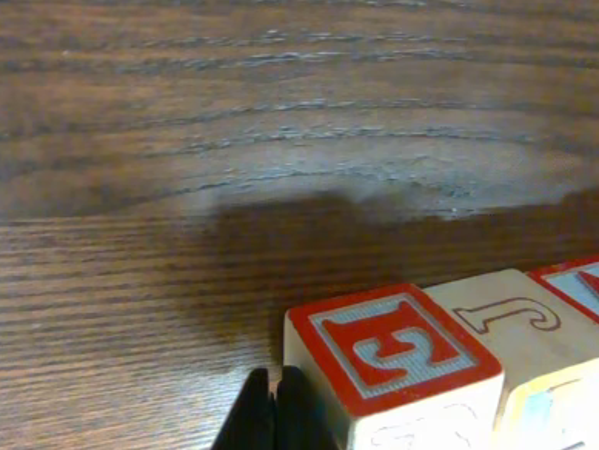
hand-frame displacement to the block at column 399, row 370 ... right: 2.1 cm / up: 1.2 cm / back: 0.7 cm
